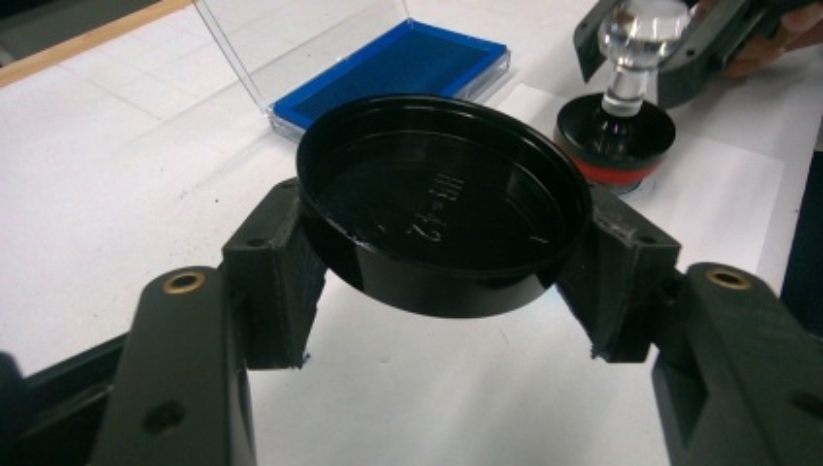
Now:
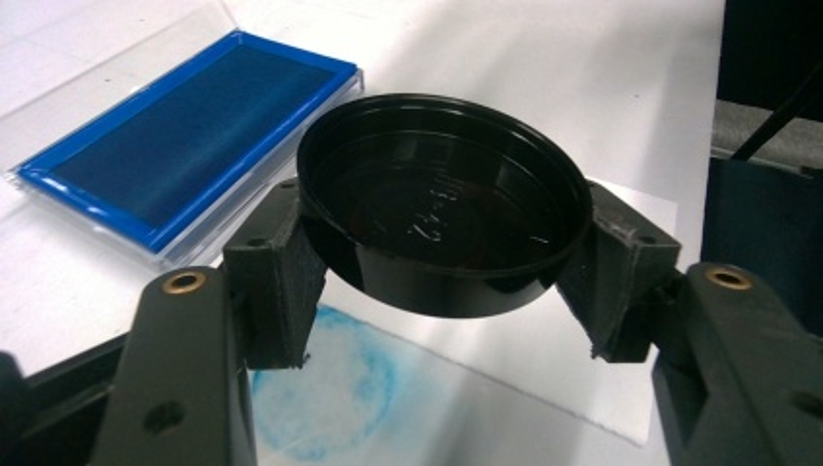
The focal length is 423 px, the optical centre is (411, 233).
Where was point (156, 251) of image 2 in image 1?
hidden
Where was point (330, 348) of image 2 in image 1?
hidden
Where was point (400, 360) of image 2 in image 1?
hidden
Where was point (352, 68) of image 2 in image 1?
[503, 49]
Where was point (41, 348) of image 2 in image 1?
hidden
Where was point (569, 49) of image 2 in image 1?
hidden
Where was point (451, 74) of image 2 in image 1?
hidden
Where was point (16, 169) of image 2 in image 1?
[272, 105]
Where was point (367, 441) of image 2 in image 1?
hidden
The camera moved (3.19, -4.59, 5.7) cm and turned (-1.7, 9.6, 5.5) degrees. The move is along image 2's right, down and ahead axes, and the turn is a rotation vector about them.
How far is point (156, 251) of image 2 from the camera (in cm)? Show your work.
Same point in image 1: hidden, so can't triangulate
Depth by eye: about 15.0 cm
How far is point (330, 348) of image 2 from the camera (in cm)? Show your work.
Same point in image 1: hidden, so can't triangulate
Depth by eye: about 14.2 cm
